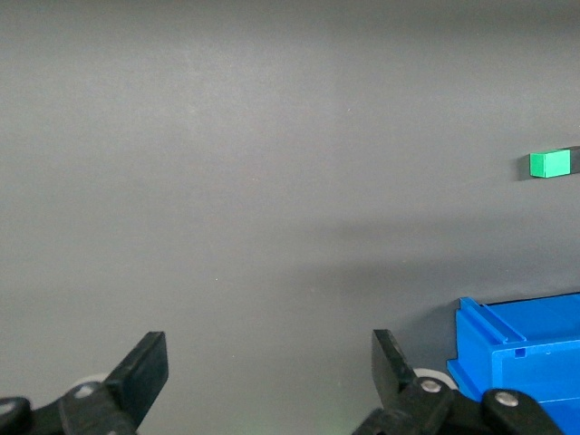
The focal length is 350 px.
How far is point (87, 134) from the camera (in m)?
0.530
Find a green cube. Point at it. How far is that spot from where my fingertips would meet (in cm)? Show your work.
Where the fingertips would meet: at (270, 354), depth ≈ 16.4 cm
Green cube: at (548, 163), depth ≈ 50.6 cm
Forward = object depth − fingertip depth = 50.6 − 16.4 = 34.2 cm
Right of the fingertips ≈ 38.3 cm
Down from the fingertips ≈ -14.6 cm
Distance = √(forward² + right² + down²) = √(34.2² + 38.3² + (-14.6)²) = 53.4 cm
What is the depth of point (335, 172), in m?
0.542
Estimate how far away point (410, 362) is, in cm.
61.3
